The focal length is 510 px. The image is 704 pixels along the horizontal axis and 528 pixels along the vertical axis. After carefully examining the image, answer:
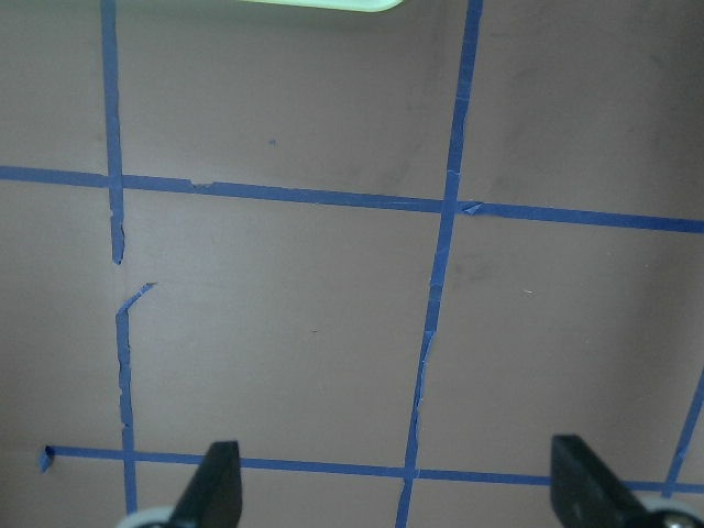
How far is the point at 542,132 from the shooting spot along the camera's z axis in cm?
36.5

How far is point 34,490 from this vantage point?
0.455m

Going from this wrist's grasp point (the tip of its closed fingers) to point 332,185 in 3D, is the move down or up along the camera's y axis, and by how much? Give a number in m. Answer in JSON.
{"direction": "up", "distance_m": 0.117}

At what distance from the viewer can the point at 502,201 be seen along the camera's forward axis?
380mm

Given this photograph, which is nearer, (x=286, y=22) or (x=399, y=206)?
(x=286, y=22)

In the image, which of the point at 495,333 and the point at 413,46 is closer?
the point at 413,46

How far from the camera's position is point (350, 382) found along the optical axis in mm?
425

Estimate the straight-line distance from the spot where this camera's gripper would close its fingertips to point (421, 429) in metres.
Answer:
0.296

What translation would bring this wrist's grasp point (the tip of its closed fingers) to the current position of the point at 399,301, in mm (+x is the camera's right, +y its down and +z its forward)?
(24, -29, 243)

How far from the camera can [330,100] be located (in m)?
0.356

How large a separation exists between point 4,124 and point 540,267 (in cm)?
40.5

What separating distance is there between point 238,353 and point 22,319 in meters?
0.171

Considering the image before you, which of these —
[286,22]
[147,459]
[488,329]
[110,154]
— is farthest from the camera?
[147,459]

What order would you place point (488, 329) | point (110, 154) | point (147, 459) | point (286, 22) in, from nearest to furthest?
point (286, 22) < point (110, 154) < point (488, 329) < point (147, 459)

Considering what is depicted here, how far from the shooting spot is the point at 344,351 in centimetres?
41.6

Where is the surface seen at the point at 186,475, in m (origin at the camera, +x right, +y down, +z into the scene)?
(-0.148, 0.186, 0.452)

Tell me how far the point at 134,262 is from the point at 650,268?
399mm

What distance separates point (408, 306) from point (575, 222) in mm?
141

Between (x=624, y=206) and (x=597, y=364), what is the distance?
0.134 m

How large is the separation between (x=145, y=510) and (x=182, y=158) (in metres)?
0.322

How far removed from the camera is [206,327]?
0.408 m

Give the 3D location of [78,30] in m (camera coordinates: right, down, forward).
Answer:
(-0.183, -0.157, 0.339)

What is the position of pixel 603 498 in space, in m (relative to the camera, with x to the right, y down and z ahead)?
(0.056, 0.052, 0.114)

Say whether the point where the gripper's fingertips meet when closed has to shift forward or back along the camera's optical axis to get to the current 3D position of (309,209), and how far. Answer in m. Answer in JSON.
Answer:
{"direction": "forward", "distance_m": 0.219}

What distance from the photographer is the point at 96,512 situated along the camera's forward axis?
18.24 inches

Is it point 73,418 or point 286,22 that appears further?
point 73,418

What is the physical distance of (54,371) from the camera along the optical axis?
41.8 centimetres
